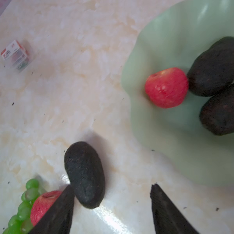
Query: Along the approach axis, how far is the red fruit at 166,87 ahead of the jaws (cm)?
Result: 10.6 cm.
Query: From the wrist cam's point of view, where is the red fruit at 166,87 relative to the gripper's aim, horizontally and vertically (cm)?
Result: Right: 7.4 cm; up: 4.3 cm.
